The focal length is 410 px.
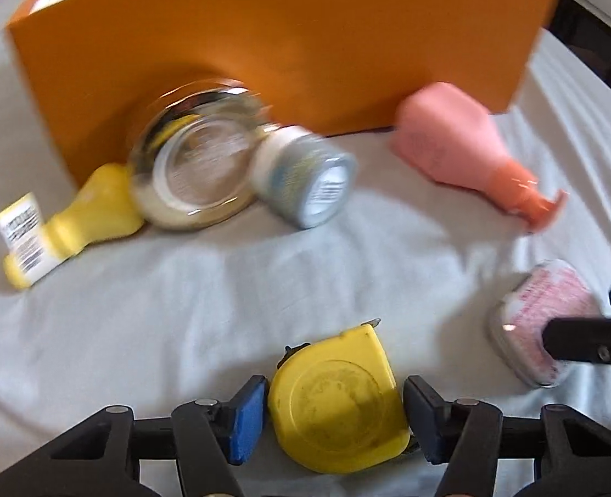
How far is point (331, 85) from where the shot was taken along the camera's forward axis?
0.688 feet

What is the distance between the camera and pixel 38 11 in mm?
122

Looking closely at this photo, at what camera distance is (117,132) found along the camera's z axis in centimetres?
18.8

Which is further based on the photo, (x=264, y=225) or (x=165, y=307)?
(x=264, y=225)

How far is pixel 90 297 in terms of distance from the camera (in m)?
0.181

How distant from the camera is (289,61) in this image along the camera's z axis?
7.48 inches

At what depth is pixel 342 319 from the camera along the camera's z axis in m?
0.176

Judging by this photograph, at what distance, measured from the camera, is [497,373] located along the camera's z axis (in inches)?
6.32

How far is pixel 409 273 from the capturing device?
7.44 inches

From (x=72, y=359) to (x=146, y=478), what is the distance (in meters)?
0.067

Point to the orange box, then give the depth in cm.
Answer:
[284,31], 17.5 cm

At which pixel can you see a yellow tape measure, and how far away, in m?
(339, 415), 0.125 m

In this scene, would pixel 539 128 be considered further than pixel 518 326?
Yes

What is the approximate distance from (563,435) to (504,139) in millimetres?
226

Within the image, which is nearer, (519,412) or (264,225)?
(519,412)

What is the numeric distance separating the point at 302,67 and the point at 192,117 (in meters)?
0.065

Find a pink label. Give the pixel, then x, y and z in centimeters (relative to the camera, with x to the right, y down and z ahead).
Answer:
(531, 306), at (10.0, 2.4, 16.2)

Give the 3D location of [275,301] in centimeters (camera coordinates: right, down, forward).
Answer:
(-1.3, 2.3, 18.1)

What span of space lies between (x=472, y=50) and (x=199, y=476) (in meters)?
0.246

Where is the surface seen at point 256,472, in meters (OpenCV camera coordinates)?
(-0.020, 0.084, 0.139)
